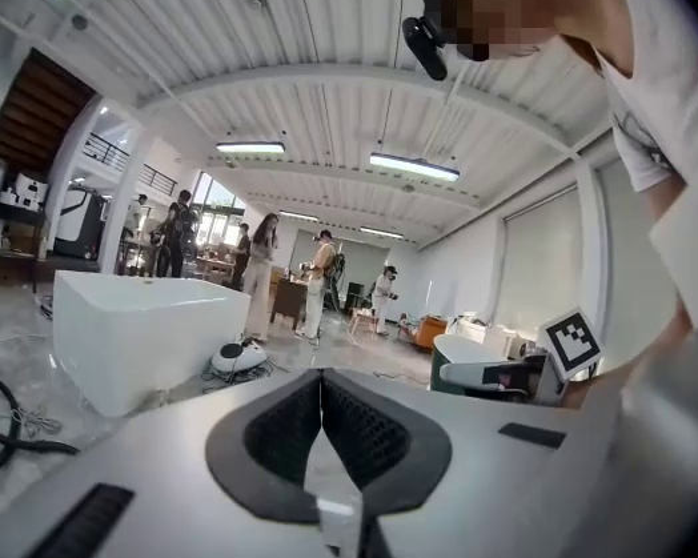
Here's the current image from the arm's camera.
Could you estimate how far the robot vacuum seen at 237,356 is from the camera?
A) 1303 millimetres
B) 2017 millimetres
A
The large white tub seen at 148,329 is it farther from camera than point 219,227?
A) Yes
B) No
B
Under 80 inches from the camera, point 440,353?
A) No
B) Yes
B
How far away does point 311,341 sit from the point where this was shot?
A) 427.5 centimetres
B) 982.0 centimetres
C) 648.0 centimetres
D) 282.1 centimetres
D
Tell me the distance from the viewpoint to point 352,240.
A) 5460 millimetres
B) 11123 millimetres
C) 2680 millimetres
A
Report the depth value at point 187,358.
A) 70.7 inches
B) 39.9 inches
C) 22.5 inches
B
